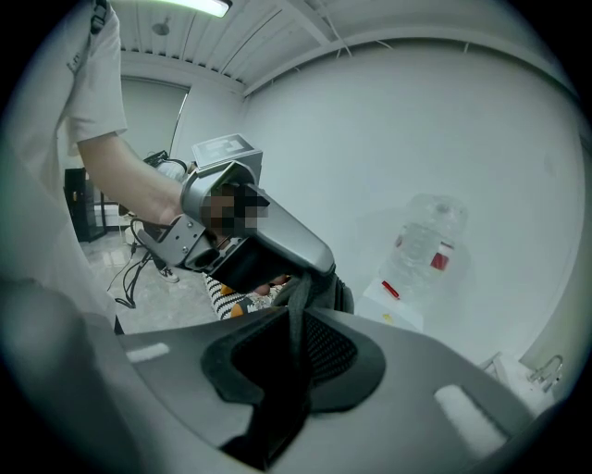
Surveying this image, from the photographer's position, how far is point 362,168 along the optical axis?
2.548ft

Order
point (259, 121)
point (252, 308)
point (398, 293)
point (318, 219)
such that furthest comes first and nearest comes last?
point (259, 121) > point (318, 219) > point (252, 308) > point (398, 293)

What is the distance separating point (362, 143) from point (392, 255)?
721mm

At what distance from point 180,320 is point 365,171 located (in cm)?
174.9

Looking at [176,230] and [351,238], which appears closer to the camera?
[176,230]

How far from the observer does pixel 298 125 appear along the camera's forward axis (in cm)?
112.4

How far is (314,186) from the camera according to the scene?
1034mm

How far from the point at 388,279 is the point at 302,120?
4.741ft

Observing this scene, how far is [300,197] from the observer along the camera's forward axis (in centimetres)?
114.1

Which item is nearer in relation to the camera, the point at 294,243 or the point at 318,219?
the point at 294,243

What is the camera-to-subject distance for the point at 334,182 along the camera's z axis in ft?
3.018

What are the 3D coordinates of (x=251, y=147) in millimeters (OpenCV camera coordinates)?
(-45, -90, 120)

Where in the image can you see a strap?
[296,310]

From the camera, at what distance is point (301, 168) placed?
3.678 feet

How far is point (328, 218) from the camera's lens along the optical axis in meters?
0.966

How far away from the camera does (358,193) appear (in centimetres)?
80.8

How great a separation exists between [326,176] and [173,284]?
1.746m

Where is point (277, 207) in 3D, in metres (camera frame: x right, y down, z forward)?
(-0.016, -0.025, 0.113)
